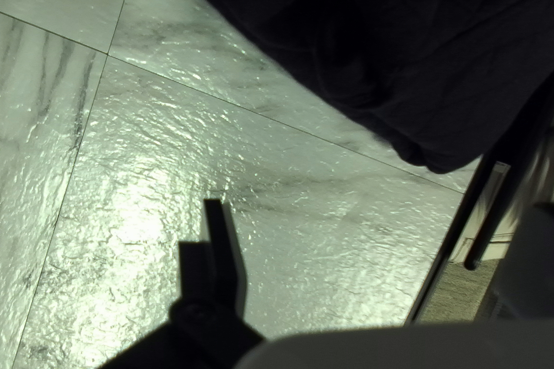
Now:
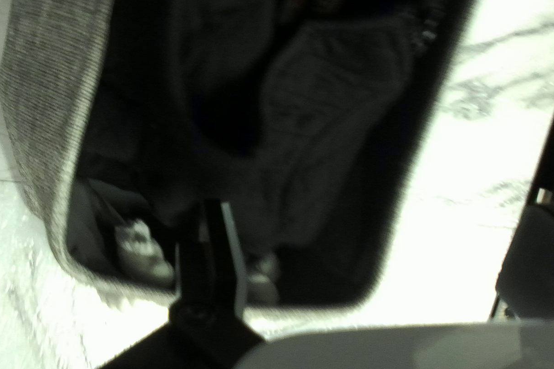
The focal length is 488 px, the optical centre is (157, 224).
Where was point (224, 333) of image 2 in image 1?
on the gripper
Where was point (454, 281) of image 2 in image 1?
[379, 251]
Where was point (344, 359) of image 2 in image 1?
on the gripper
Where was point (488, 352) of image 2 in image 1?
on the gripper
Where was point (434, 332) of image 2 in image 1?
on the gripper
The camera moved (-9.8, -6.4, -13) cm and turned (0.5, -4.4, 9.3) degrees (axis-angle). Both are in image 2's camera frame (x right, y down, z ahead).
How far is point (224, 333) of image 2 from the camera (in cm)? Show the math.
Same point in image 1: it moves with the camera, so can't triangulate
Depth by eye ~ 9.8 cm
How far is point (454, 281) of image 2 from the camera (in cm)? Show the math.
Same point in image 1: (379, 251)
Lens distortion: small
With the camera's turn undone = (379, 251) rotated by (-0.5, 4.4, -9.3) degrees = (428, 216)
Parallax in y = 216 - 281 = -65 px
Pixels from centre = 216 - 224 = -8 px
Depth = (focal length * move down - pixels from centre * move ahead) / parallax = (488 * (-6.4) - (-8) * (-13)) / (-65) = (-3123.2 - 104) / (-65) = -3227.2 / (-65) = 49.6 cm
